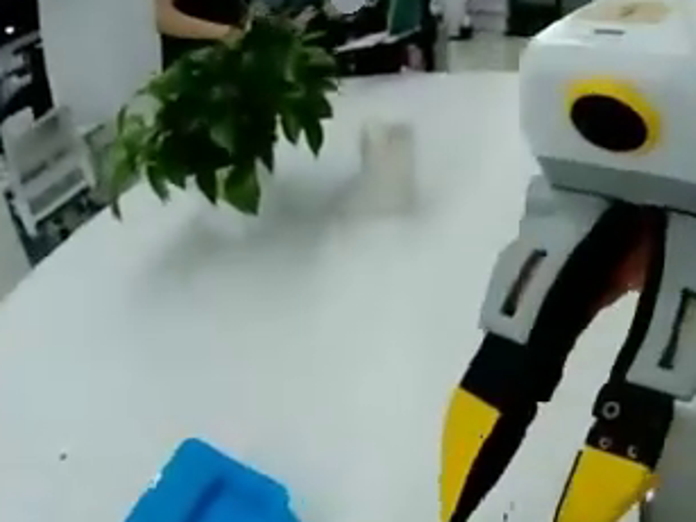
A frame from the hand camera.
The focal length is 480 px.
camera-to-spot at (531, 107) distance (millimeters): 123
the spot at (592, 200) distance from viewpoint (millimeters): 148
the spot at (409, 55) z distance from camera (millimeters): 1785
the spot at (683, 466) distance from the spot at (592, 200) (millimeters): 288
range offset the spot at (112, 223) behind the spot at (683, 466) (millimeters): 715
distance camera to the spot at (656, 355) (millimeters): 114
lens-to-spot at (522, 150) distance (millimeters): 888
